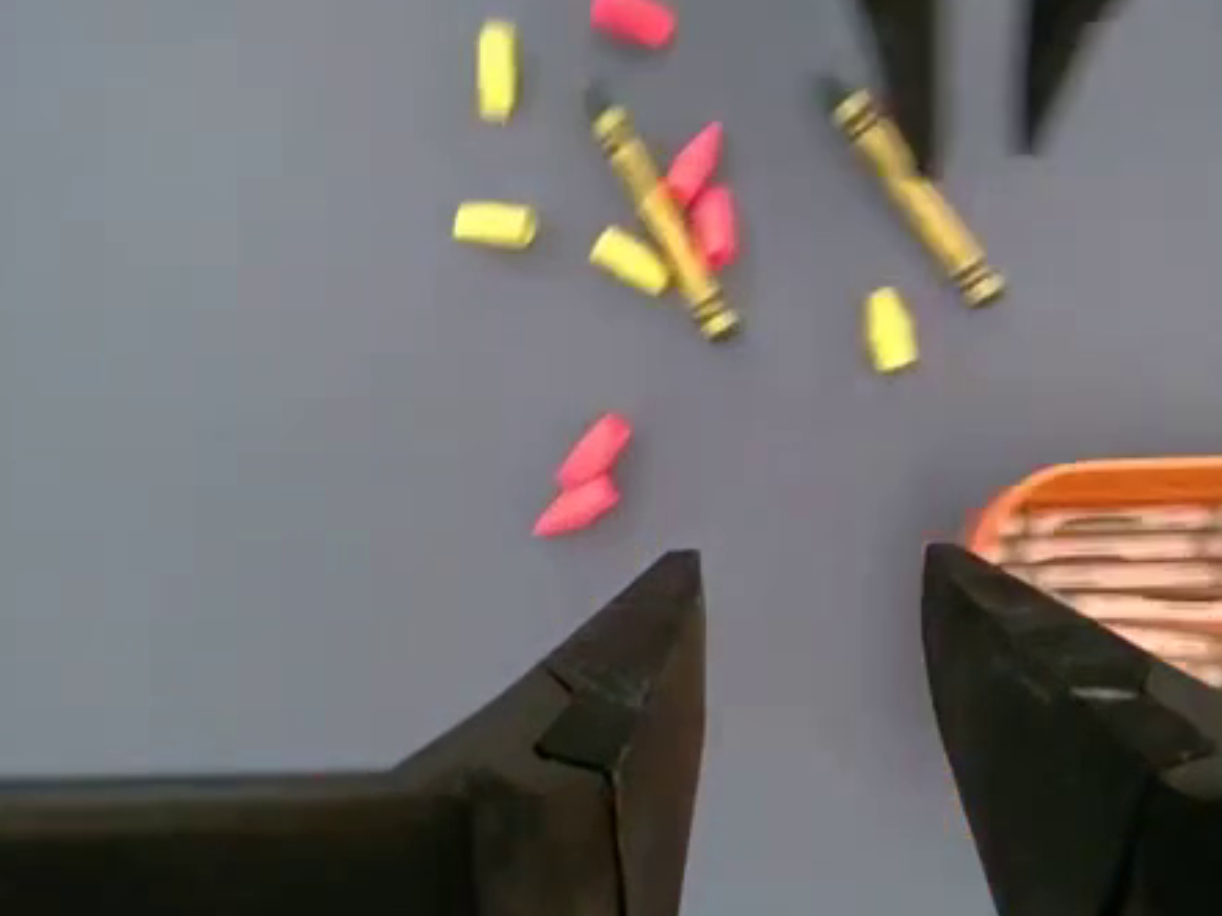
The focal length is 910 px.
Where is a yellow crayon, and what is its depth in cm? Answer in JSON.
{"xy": [862, 120], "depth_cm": 28.8}
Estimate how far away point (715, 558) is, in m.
0.288
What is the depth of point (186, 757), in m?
0.274
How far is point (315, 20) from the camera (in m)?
0.284
